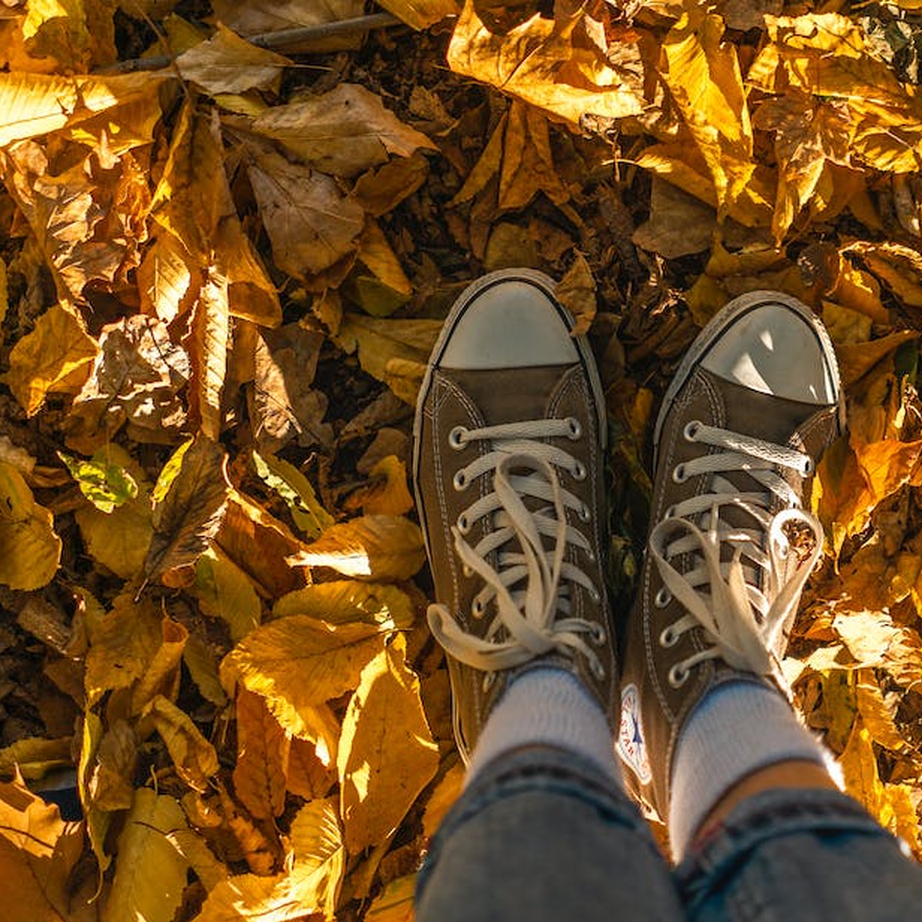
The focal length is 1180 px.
Question: Width across the white rubber toe cap at (508, 330), please. Report lengths in inches.
Answer: 2.5 inches

Question: From this photo, how wide is the sneaker at (728, 521), in inches?
Answer: 3.7 inches

Question: What's your best estimate of how long the sneaker at (728, 521) is, in inches?
Answer: 11.4 inches

Question: nearer the camera? the white rubber toe cap at (508, 330) or the white sock at (731, 752)
Answer: The white sock

